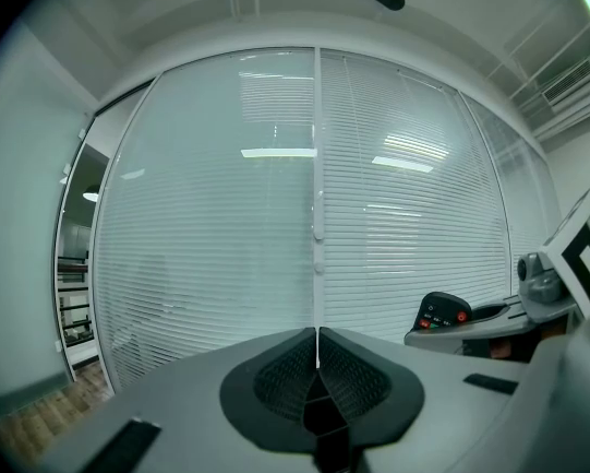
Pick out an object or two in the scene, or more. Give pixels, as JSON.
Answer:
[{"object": "remote", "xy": [444, 311]}]

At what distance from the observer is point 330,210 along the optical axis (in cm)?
54.0

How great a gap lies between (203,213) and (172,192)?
0.183 metres

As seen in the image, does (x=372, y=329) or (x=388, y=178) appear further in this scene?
(x=388, y=178)

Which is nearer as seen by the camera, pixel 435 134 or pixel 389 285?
pixel 389 285

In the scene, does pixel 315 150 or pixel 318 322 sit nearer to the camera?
pixel 318 322

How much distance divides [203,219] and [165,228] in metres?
0.174

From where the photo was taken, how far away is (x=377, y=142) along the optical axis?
1.903 ft

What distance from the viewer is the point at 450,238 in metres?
0.506

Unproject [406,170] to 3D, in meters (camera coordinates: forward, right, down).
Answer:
(0.558, 0.444, -0.274)

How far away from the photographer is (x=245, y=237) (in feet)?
1.757

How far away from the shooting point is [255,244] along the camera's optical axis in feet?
1.742

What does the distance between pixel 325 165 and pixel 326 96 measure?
394 mm

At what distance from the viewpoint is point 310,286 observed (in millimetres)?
504

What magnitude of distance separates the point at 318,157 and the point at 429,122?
684mm

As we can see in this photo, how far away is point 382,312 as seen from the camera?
18.80 inches

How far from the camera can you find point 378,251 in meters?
0.513

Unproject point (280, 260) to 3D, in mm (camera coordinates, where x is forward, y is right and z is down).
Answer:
(520, -46, 76)
